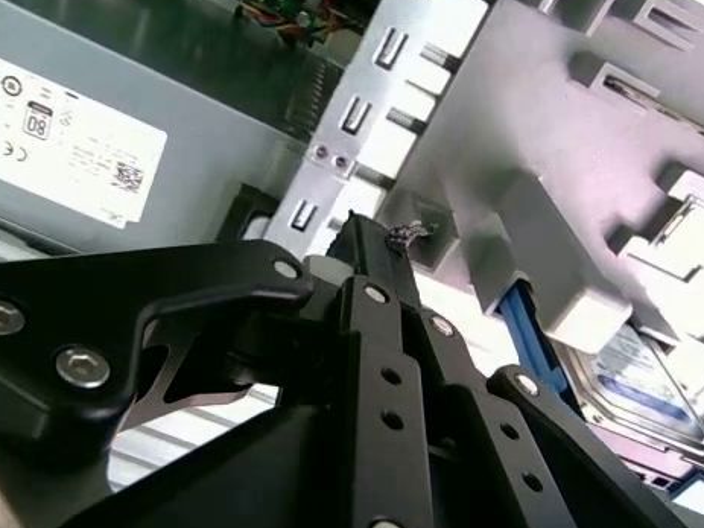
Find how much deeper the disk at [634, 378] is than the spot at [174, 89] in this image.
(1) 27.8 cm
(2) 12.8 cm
(2)
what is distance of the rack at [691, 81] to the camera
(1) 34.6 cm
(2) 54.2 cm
(1)
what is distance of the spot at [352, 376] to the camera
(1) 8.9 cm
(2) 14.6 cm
(1)
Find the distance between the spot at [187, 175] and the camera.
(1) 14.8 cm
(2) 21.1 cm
(2)
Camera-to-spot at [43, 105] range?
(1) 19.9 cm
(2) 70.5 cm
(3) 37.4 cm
(1)
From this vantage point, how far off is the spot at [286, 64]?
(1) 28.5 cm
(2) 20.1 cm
(1)
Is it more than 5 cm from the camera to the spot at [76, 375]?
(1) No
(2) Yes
(2)
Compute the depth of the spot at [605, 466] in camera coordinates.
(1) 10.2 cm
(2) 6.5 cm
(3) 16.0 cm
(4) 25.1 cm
(1)
